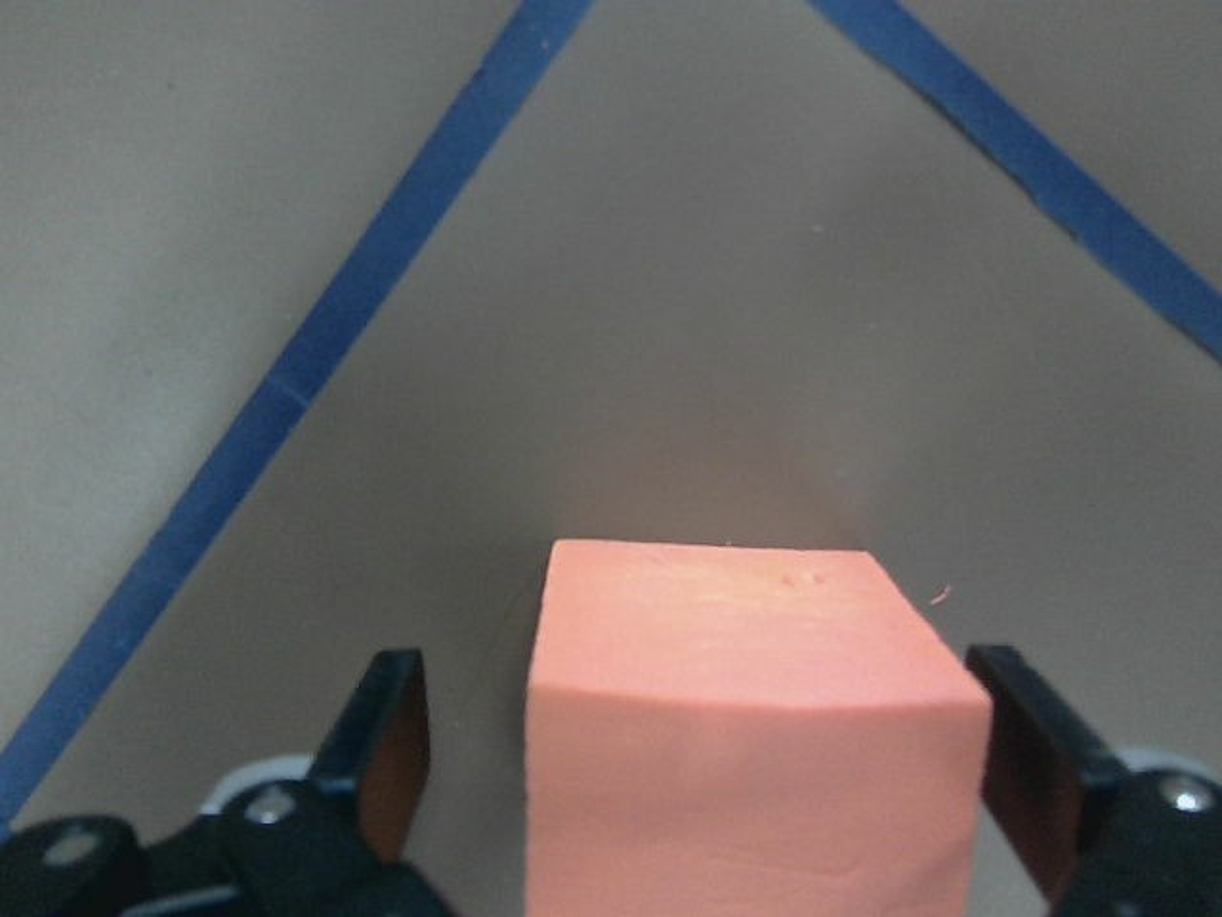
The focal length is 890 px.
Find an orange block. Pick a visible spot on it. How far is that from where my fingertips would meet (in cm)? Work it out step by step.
Where the fingertips would meet: pixel (690, 673), depth ≈ 15.9 cm
Orange block: pixel (757, 736), depth ≈ 11.9 cm
Ahead = object depth − fingertip depth = 11.9 − 15.9 = -4.0 cm
Right of the fingertips ≈ 0.6 cm
Down from the fingertips ≈ -0.1 cm
Distance = √(ahead² + right² + down²) = √((-4.0)² + 0.6² + (-0.1)²) = 4.0 cm
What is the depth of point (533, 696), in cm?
11.9
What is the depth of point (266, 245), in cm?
16.5
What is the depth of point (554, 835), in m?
0.122
